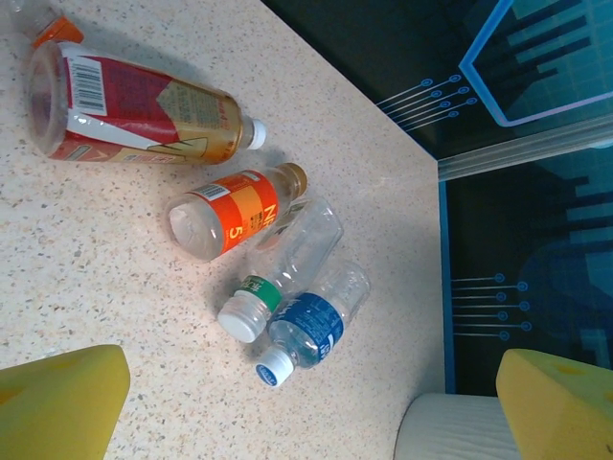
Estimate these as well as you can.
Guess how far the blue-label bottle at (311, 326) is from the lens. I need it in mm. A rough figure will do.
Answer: 352 millimeters, roughly.
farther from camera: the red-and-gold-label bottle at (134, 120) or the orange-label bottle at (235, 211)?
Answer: The orange-label bottle is farther.
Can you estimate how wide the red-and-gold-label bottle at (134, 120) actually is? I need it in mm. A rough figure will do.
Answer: About 66 millimeters across.
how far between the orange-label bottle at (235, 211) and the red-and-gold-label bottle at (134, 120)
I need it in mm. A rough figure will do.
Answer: I get 97 millimeters.
